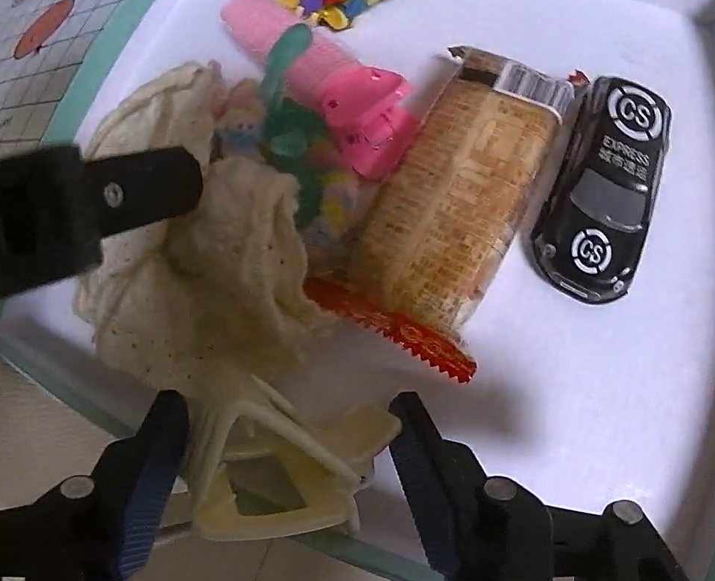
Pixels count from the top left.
1. Depth to point 174,269, please. Answer in centimeters.
13.1 cm
2. Depth to point 45,524, please. Answer in centimeters.
5.7 cm
3. Depth to point 207,491, please. Answer in centimeters.
9.8 cm
4. Depth to point 657,182, please. Answer in centimeters.
11.2 cm
5. Depth to point 329,186, please. Answer in centimeters.
14.1 cm
6. Depth to point 497,390, please. Answer in centimeters.
13.1 cm
